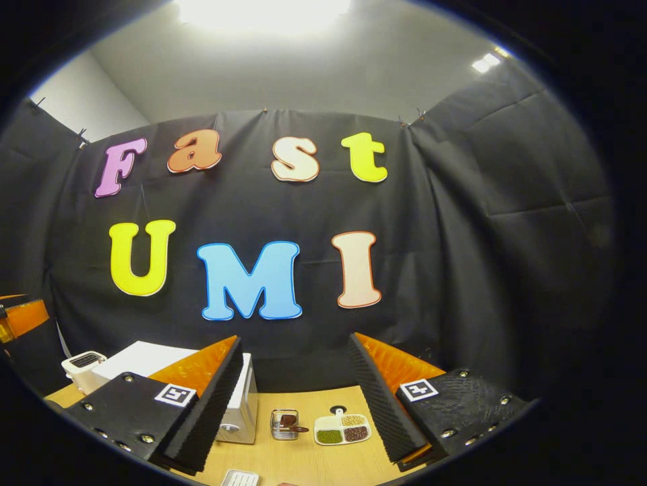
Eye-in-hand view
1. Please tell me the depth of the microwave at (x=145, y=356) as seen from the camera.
36.1 centimeters
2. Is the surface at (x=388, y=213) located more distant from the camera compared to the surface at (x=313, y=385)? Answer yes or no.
Yes
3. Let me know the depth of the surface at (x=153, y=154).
59.8 centimeters
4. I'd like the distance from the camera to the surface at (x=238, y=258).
65.6 centimeters
